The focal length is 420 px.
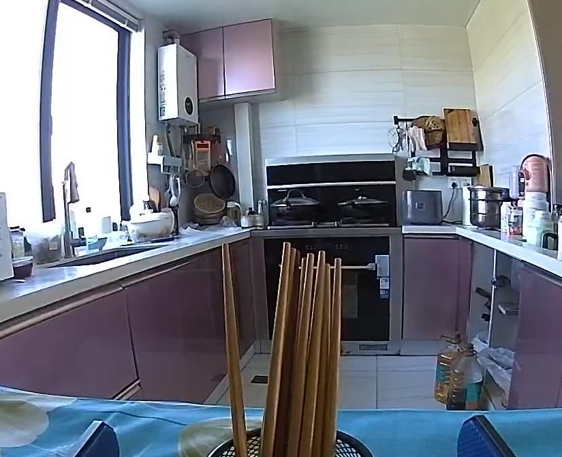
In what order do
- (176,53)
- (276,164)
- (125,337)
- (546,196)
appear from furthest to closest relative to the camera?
(276,164) > (176,53) > (546,196) > (125,337)

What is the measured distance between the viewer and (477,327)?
1902 millimetres

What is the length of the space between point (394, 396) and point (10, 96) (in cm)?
229.8

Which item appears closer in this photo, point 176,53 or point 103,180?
point 103,180

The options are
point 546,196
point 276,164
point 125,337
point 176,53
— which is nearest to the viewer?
point 125,337

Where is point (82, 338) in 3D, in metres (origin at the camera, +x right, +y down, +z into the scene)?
(-0.521, 0.268, 0.976)

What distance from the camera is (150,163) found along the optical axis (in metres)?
2.463

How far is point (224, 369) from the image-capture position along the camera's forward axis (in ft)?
6.774

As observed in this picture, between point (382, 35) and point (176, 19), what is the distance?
146.4cm

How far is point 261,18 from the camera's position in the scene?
2.719m

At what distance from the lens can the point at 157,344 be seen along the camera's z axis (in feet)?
4.534

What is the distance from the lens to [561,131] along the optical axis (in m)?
1.529

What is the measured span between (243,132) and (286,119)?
1.074 feet

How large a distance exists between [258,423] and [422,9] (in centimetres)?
294.1

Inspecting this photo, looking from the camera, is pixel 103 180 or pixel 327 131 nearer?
pixel 103 180

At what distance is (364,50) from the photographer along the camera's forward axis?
288.8cm

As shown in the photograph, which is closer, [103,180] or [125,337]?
[125,337]

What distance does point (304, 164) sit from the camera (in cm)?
287.9

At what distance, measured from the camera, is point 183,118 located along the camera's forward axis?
8.774 feet

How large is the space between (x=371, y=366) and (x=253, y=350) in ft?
2.453

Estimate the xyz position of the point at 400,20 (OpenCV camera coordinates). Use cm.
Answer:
(85.0, -157.0, 274.5)

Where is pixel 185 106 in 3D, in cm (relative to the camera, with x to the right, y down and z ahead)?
(-62.9, -83.7, 268.7)

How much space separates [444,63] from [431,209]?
1.198 m
